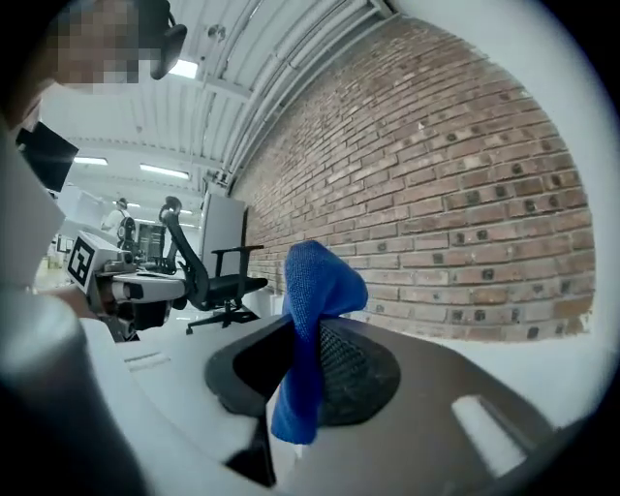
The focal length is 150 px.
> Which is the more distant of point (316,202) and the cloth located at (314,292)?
Point (316,202) is further away.
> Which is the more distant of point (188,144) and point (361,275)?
Point (188,144) is further away.
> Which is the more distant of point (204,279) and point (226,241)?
Point (226,241) is further away.
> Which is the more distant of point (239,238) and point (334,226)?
Point (239,238) is further away.
